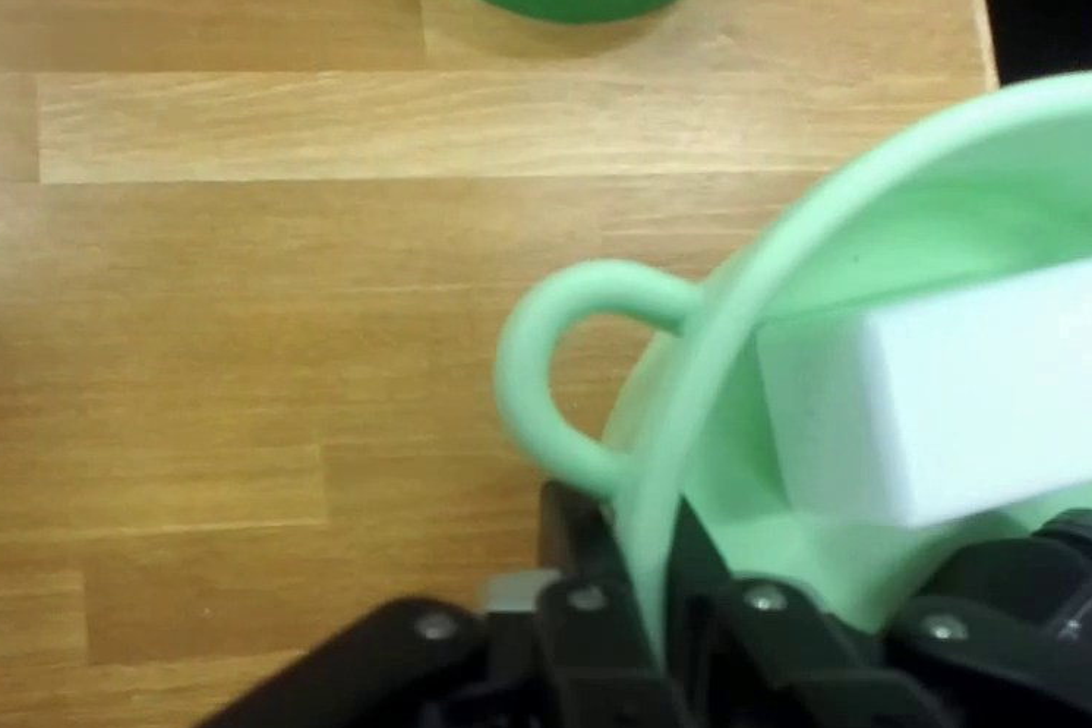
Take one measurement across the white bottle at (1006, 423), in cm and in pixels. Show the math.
Real size ≈ 3.4 cm
Opposite edges: (978, 285), (1022, 500)
Size in the image = √((1022 − 978)² + (500 − 285)²) = 219 px
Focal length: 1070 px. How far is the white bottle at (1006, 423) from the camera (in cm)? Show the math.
Depth = focal length × real size / size in the image = 1070 × 3.4 / 219 = 16.6 cm
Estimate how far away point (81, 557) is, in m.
0.23
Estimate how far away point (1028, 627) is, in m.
0.12
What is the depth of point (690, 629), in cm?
13.8
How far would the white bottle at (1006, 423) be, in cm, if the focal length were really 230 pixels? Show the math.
Depth = focal length × real size / size in the image = 230 × 3.4 / 219 = 3.6 cm
